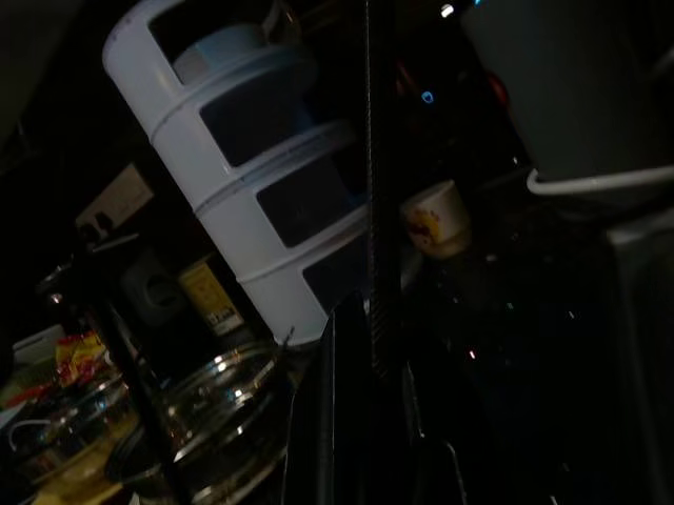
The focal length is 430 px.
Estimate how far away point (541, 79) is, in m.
0.400
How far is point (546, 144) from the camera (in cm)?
42.6
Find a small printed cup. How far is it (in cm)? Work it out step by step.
Pixel: (438, 217)
Edges: (409, 235), (466, 210)
Apparent size = √((466 − 409)² + (235 − 210)²) = 62 px
Physical size ≈ 7.9 cm
Distance = focal length × physical size ÷ apparent size = 430 × 7.9 ÷ 62 = 54.8 cm
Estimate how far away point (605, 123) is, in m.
0.391
